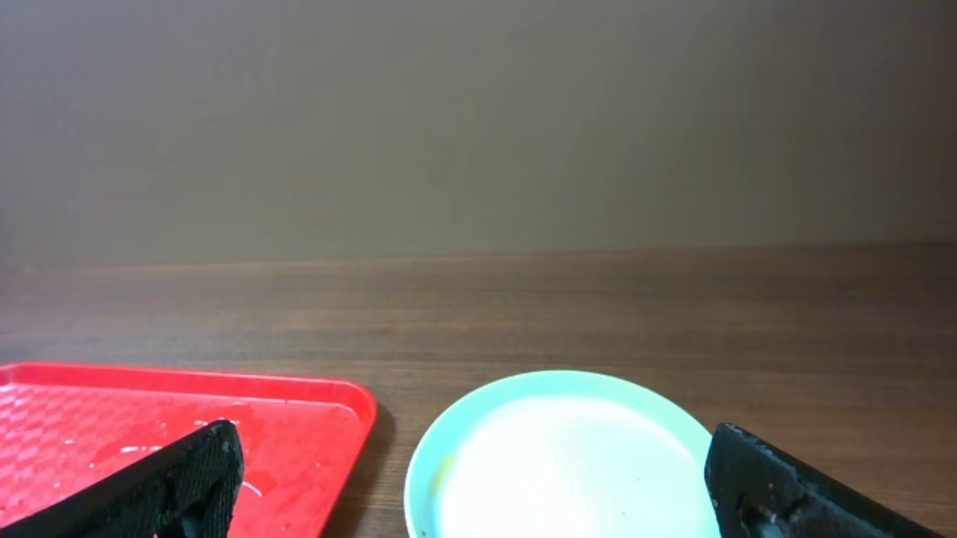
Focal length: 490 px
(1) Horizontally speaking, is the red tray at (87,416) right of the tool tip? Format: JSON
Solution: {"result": false}
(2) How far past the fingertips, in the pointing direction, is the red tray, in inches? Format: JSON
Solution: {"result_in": 9.2}
